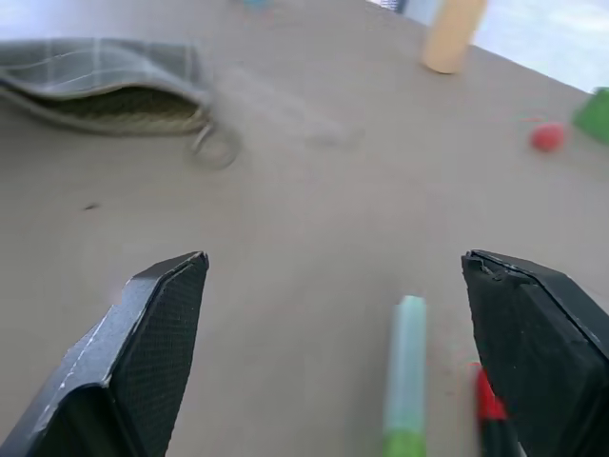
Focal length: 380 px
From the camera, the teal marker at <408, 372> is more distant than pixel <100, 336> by 144 mm.
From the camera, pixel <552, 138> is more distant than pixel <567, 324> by 375 mm.
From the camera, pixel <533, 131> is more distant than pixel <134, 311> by 415 mm.
